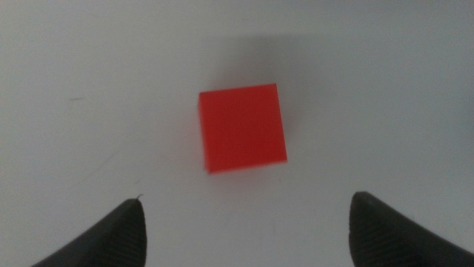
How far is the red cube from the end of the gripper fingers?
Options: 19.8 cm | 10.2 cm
10.2 cm
